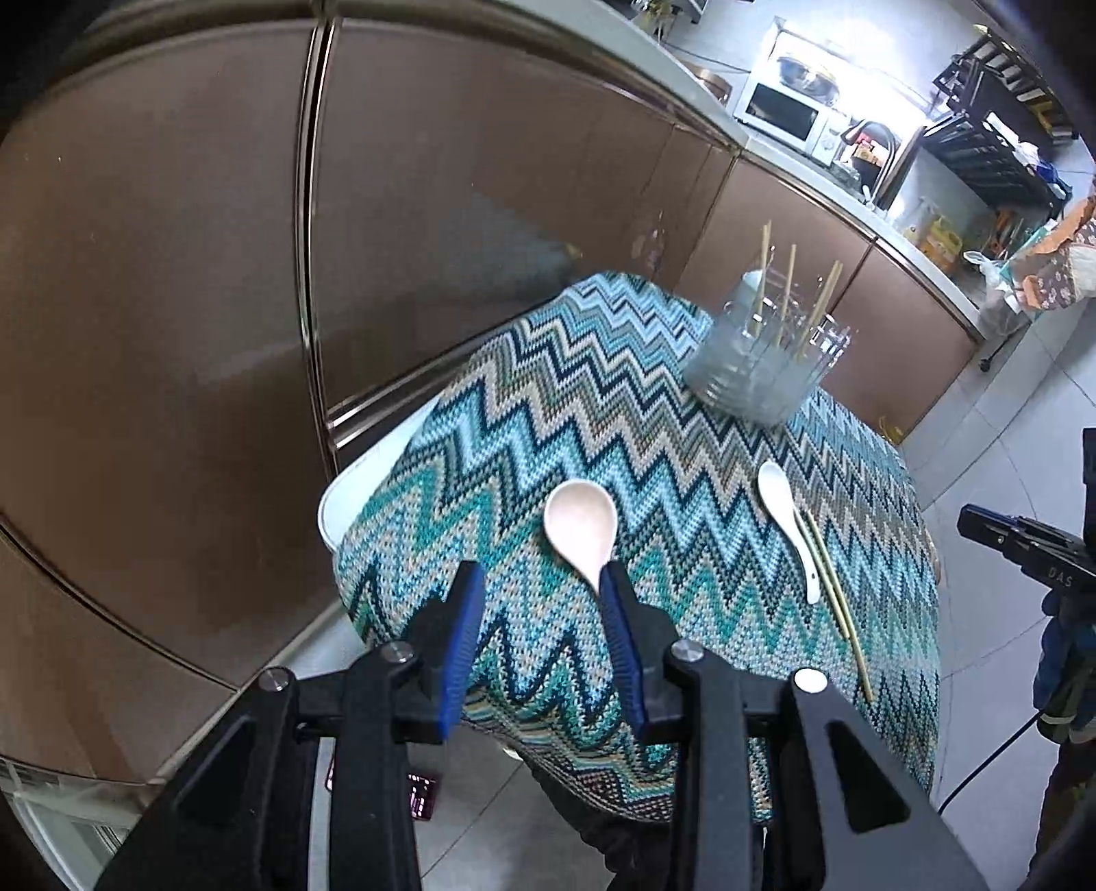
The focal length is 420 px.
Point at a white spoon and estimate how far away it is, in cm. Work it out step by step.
Pixel: (580, 512)
Opposite edges: (553, 490), (611, 553)
Apparent size = √((611 - 553)² + (553 - 490)²) = 86 px
Real size ≈ 5.5 cm
Depth = focal length × real size / apparent size = 420 × 5.5 / 86 = 26.9 cm
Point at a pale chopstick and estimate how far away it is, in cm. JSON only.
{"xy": [842, 601], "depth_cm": 28.6}
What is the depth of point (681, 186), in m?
0.67
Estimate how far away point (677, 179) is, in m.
0.63
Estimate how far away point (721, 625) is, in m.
0.25
